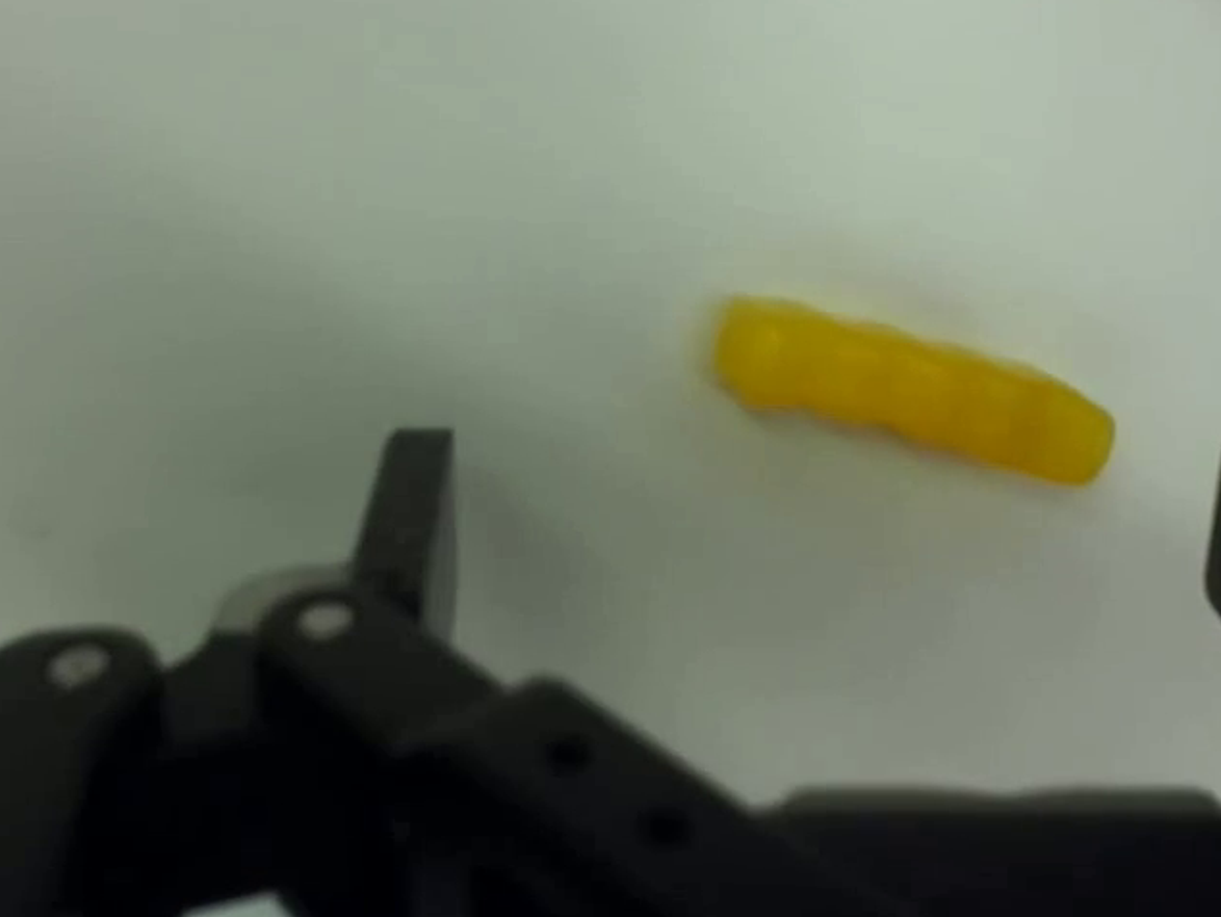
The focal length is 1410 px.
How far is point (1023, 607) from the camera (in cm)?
20.1
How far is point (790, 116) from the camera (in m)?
0.178
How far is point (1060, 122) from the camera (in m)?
0.183
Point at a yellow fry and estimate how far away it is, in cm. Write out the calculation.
Pixel: (911, 390)
Edge pixels: (712, 340), (1113, 442)
Size in pixels = sqrt((1113 - 712)^2 + (442 - 340)^2) = 414 px
Real size: about 5.5 cm
Depth = focal length * real size / size in pixels = 1410 * 5.5 / 414 = 18.7 cm
